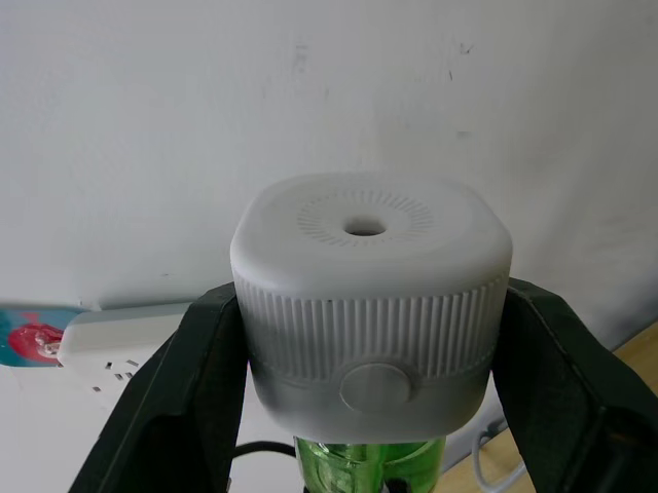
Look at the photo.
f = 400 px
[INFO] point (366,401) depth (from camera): 7.6 cm.
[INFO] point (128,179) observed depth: 17.9 cm.
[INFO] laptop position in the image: Not found.
